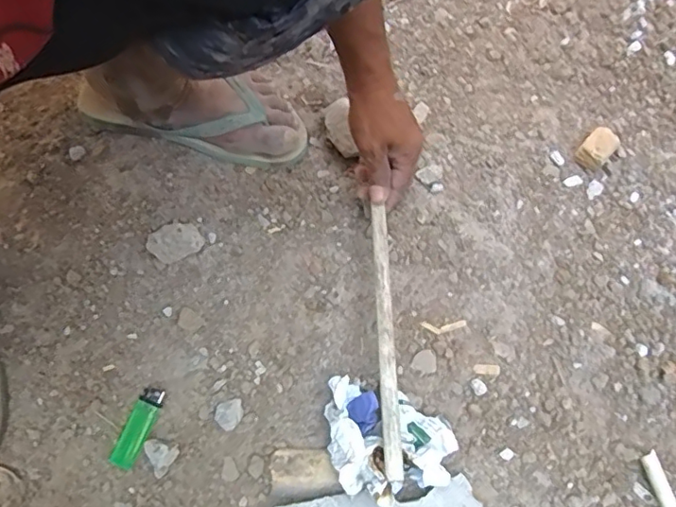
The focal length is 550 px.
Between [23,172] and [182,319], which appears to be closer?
[182,319]

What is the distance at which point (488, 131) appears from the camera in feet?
2.358

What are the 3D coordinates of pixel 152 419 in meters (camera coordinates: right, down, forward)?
(-0.186, 0.167, 0.546)

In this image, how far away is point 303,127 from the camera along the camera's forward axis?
0.690 meters

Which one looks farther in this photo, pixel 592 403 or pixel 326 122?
pixel 326 122

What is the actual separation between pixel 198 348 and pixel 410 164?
0.295 m

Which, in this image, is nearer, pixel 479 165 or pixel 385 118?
pixel 385 118

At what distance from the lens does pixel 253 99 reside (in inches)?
25.78

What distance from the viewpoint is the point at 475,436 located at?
562 mm

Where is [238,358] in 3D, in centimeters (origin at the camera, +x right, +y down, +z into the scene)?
(-10.4, 11.0, 57.0)

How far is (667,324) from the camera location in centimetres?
61.3

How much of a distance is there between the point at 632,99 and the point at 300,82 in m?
0.447

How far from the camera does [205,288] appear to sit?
59.9cm

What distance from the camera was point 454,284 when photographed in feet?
2.037

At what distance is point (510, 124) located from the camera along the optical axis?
72.6 centimetres

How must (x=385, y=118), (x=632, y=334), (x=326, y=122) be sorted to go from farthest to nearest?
1. (x=326, y=122)
2. (x=632, y=334)
3. (x=385, y=118)

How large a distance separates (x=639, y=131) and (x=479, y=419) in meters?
0.444

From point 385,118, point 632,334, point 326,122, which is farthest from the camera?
point 326,122

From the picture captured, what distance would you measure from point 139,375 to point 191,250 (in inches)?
5.61

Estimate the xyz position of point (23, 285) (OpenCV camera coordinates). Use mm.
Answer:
(-340, 35, 599)

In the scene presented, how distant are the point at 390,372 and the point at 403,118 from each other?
0.823 feet

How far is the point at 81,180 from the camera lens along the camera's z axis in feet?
2.150

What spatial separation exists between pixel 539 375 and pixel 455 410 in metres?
0.102
